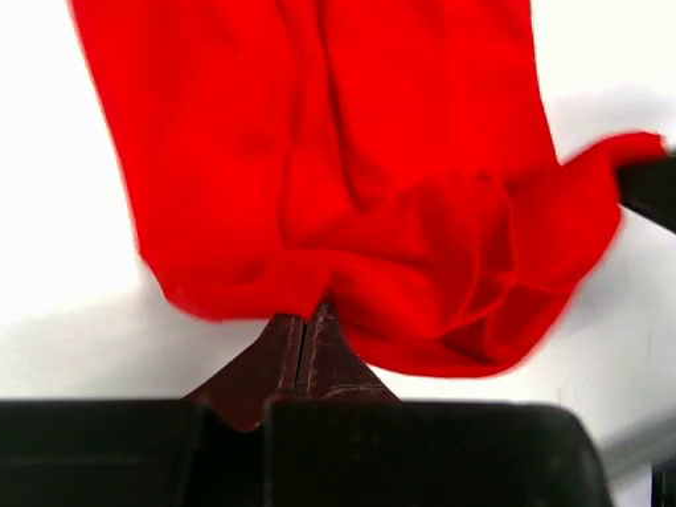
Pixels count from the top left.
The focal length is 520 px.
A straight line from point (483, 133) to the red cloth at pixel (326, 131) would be 3 inches long.
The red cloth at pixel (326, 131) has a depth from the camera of 9 inches.
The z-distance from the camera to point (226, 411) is 3 inches.
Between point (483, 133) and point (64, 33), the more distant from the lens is point (483, 133).
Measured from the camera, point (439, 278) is 8 inches away.
